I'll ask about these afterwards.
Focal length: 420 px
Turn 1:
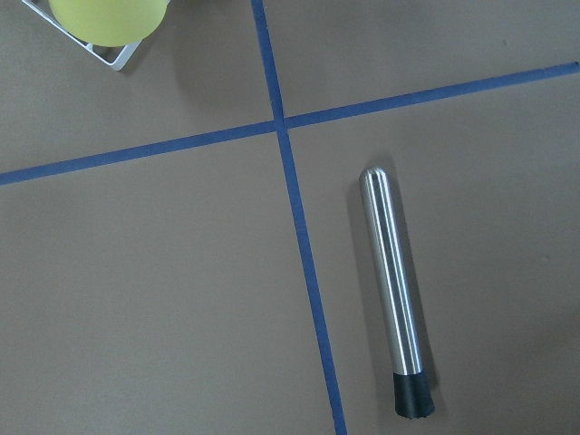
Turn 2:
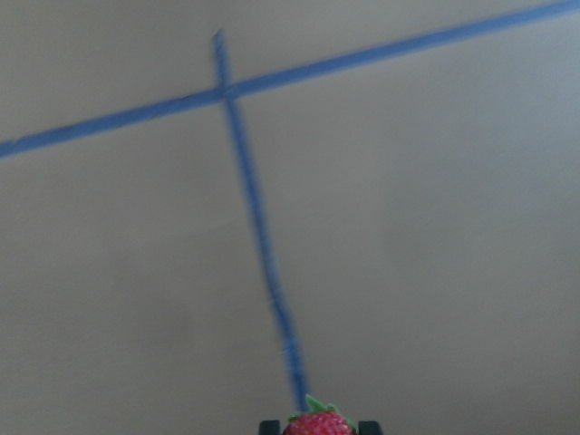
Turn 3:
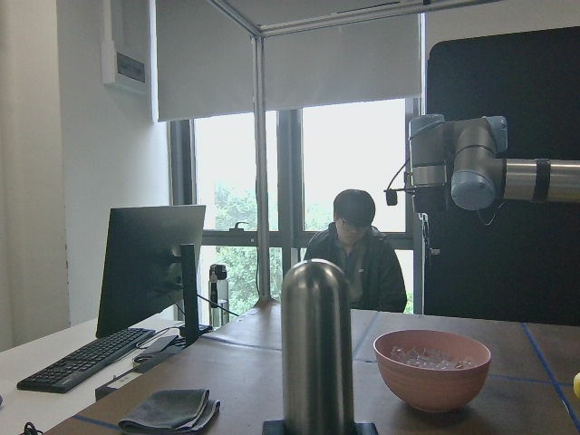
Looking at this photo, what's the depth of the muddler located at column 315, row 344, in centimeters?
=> 13.7cm
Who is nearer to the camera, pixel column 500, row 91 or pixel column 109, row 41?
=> pixel column 500, row 91
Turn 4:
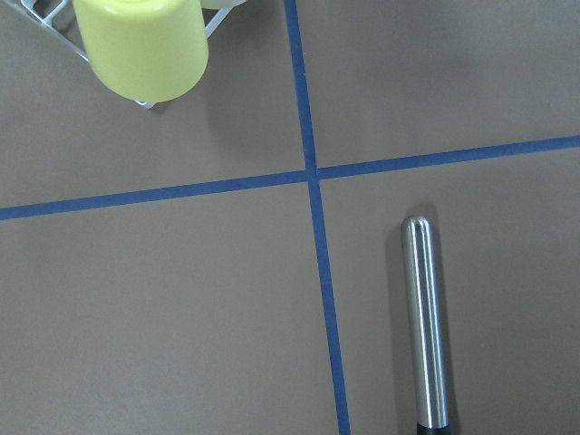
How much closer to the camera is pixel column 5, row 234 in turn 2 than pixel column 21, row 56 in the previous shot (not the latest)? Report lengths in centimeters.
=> 203.3cm
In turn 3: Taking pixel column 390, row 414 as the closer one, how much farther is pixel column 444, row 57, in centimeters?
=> 160.2cm
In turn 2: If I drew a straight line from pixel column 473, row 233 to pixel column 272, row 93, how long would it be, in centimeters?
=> 15.7cm
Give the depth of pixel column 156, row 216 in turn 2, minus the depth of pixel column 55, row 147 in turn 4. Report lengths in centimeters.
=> -9.5cm
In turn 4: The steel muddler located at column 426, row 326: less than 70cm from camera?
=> yes
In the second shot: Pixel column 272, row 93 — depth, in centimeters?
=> 27.2cm
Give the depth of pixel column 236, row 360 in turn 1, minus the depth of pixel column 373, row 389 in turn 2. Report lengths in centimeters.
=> 10.8cm
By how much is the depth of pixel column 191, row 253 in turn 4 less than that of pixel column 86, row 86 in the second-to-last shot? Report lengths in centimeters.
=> 206.4cm
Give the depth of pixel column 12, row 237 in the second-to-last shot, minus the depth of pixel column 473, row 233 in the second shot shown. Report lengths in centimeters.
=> 208.4cm
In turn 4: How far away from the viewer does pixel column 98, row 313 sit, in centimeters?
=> 36.0cm
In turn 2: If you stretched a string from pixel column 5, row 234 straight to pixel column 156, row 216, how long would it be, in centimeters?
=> 8.7cm
